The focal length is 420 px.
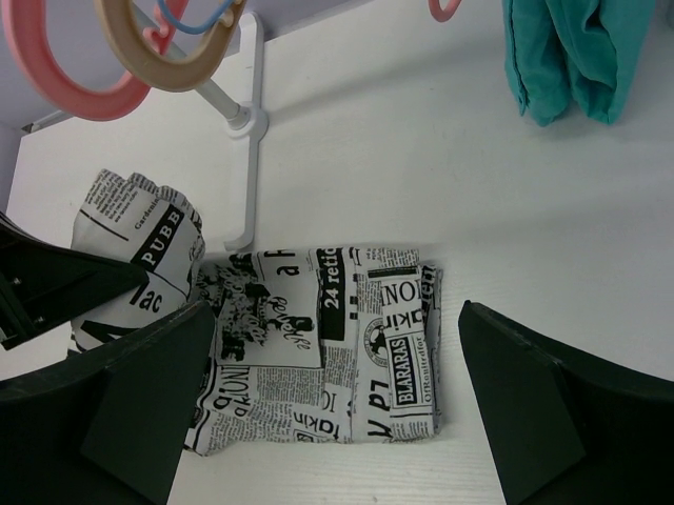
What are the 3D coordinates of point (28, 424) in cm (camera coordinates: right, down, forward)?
(-4.5, 2.6, 6.1)

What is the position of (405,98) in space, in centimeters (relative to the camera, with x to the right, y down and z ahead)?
(8.8, -18.4, 49.9)

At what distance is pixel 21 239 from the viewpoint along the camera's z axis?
27.4cm

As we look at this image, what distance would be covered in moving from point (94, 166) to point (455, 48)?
2.020 feet

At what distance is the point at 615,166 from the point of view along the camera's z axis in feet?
1.264

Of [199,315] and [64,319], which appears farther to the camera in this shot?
[64,319]

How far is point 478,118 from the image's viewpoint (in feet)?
1.492

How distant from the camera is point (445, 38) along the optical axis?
500 millimetres

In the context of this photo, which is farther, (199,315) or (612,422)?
(199,315)

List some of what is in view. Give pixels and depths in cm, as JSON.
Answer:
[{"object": "trousers", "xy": [337, 347], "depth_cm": 43.8}]

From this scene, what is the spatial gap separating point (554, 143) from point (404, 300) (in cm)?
21.9

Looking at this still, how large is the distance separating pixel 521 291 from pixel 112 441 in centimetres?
37.9

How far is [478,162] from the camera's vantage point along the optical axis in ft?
1.448

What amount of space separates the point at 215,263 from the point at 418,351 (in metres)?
0.274

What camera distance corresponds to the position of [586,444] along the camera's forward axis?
0.236 feet

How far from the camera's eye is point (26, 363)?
0.653 m

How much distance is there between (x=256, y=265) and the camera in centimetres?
49.1

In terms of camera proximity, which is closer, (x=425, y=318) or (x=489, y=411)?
(x=489, y=411)
